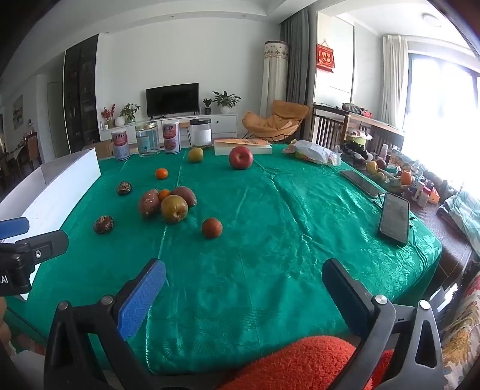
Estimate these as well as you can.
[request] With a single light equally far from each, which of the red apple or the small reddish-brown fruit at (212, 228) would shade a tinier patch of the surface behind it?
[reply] the small reddish-brown fruit
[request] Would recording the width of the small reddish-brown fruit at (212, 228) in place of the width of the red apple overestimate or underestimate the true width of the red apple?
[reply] underestimate
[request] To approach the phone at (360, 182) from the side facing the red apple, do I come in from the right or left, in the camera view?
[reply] left
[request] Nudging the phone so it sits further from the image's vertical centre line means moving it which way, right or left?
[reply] right
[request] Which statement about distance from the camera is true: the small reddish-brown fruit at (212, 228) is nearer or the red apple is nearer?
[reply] the small reddish-brown fruit is nearer
